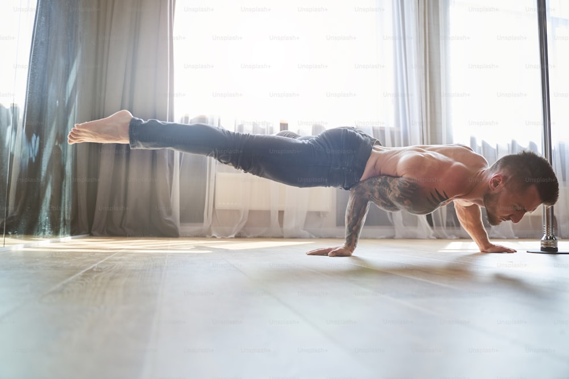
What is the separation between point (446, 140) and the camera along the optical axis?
151 inches

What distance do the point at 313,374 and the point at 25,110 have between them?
7.56 feet

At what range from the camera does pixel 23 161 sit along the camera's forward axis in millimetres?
2180

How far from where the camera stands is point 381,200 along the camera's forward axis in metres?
1.68

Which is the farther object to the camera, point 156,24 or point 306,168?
point 156,24

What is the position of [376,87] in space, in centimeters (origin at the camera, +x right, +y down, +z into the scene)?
(83, -92, 379)

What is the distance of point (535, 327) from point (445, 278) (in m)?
0.48

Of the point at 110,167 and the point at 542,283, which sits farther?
the point at 110,167

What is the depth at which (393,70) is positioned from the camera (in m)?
3.83

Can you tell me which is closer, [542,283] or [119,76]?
[542,283]

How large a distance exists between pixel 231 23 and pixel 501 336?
11.6 ft

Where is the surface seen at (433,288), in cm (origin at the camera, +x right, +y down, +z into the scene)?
(33, 22, 92)

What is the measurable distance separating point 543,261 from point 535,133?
9.25 ft

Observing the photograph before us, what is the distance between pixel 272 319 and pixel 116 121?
1173 mm

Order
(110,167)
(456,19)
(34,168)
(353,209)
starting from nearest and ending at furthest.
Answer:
(353,209) < (34,168) < (110,167) < (456,19)

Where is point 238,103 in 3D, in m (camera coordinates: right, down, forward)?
(-0.39, -0.72, 3.50)

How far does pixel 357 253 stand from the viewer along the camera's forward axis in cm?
194

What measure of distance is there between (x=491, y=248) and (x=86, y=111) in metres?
2.97

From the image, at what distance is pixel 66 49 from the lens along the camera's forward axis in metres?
2.80

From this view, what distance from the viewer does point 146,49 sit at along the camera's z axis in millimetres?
3428

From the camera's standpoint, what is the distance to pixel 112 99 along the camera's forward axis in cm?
337

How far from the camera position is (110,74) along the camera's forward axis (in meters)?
3.41

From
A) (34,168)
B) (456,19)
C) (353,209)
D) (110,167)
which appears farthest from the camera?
(456,19)
